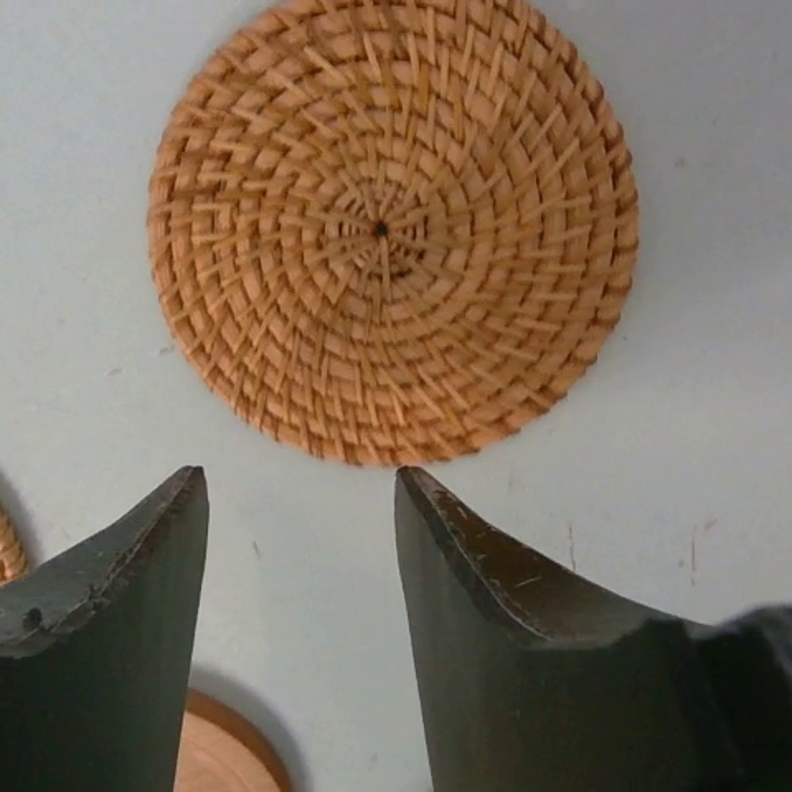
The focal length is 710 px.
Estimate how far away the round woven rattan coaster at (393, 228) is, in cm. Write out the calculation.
Actual size ~ 11.0 cm
Opposite edges: (147, 233), (639, 233)
Apparent size = 639 - 147 = 492 px
Depth = focal length * actual size / apparent size = 710 * 11.0 / 492 = 15.9 cm
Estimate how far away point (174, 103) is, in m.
0.16
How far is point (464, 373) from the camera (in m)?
0.17
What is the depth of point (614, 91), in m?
0.15
